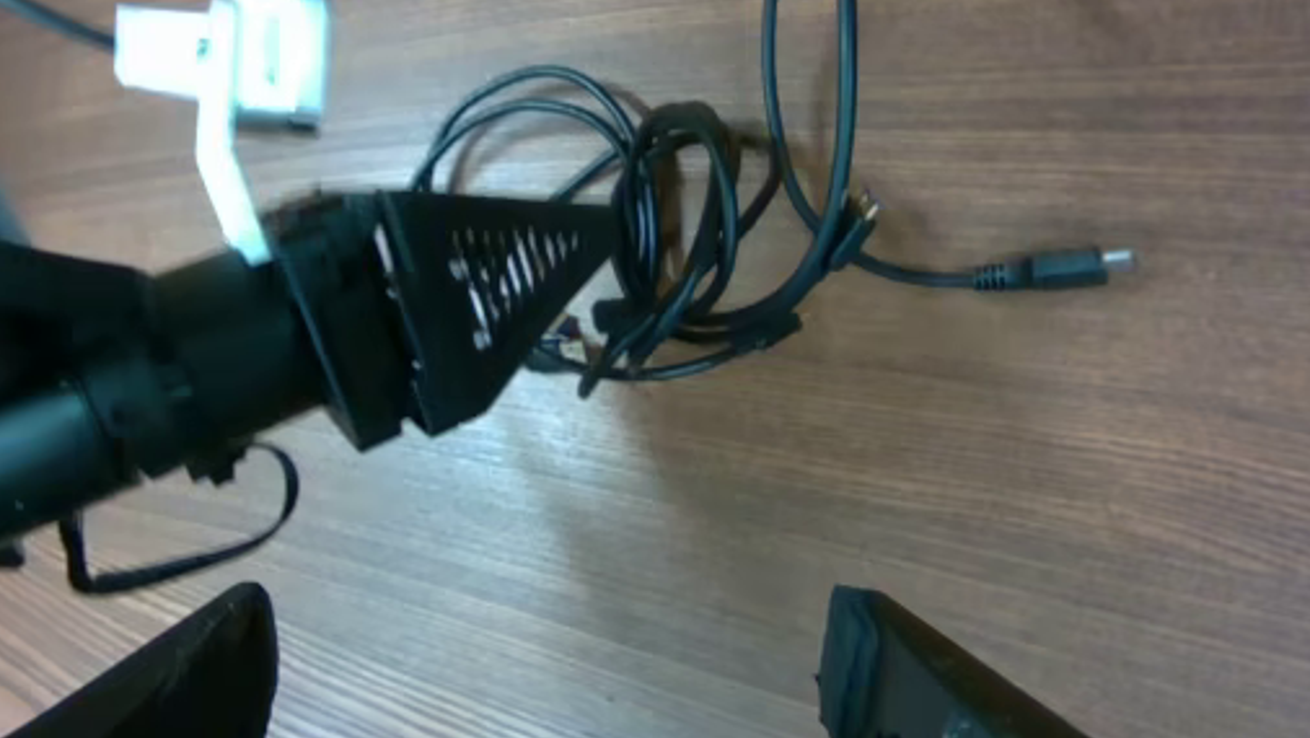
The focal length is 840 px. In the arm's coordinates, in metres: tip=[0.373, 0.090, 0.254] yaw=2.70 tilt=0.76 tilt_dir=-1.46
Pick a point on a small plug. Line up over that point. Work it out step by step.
Small plug: at (1062, 270)
Going straight down, the gripper lands at: (866, 531)
Gap right in the image ≈ 0.075 m
Gap up in the image ≈ 0.095 m
Image right, in the arm's axes = (cos(yaw), sin(yaw)) = (cos(2.70), sin(2.70)) = (-0.904, 0.427)
Image up, in the arm's axes = (-sin(yaw), cos(yaw)) = (-0.427, -0.904)
Move = gap right · image right + gap up · image up = 0.075 · (-0.904, 0.427) + 0.095 · (-0.427, -0.904) = (-0.108, -0.054) m
Target = tip + move = (0.373, 0.090) + (-0.108, -0.054) = (0.265, 0.036) m
Distance to move = √((-0.108)² + (-0.054)²) = 0.121 m
Lined up before the move (within 0.02 m)? 0.121 ≥ 0.02, so no
